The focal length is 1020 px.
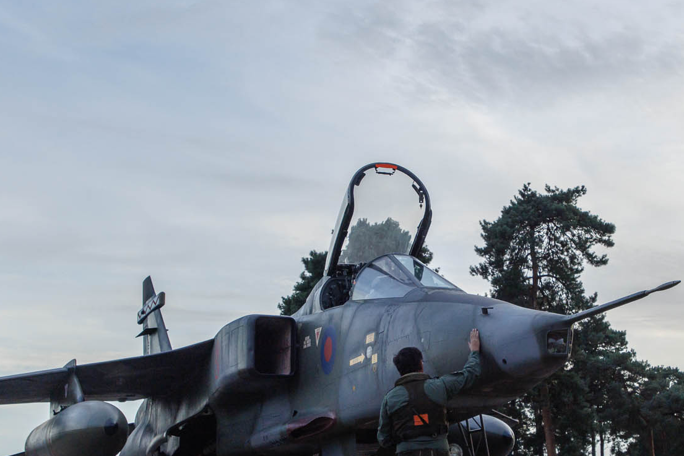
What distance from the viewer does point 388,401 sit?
8.55 m

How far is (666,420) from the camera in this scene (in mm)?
50415

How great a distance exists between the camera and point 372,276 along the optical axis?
1169cm

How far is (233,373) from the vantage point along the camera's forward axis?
39.8ft

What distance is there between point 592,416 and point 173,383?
30496 millimetres

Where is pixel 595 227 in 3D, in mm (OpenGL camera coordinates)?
(10452, 30, -41471)

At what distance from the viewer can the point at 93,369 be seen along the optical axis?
47.8ft

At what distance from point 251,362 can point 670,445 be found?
48.6 meters

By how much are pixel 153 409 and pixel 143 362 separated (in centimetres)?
191

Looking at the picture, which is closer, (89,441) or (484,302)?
(484,302)

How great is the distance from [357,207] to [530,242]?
29.3m

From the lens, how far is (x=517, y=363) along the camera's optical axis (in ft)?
28.7

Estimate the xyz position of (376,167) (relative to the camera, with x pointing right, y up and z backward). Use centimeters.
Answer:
(45, 77, -1314)

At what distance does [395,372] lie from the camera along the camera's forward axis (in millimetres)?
10084

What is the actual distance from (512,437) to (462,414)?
2.73 m

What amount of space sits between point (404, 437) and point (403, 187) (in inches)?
208

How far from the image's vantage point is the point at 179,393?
47.9ft

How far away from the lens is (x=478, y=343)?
8.96 metres

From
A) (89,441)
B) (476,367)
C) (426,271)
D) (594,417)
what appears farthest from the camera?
(594,417)

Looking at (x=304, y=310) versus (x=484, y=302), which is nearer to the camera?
(x=484, y=302)

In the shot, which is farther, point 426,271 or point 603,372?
point 603,372

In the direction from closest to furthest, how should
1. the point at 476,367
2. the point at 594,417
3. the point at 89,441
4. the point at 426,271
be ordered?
the point at 476,367 < the point at 426,271 < the point at 89,441 < the point at 594,417

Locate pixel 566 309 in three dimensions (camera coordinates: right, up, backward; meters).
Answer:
(9.15, -3.30, -40.83)
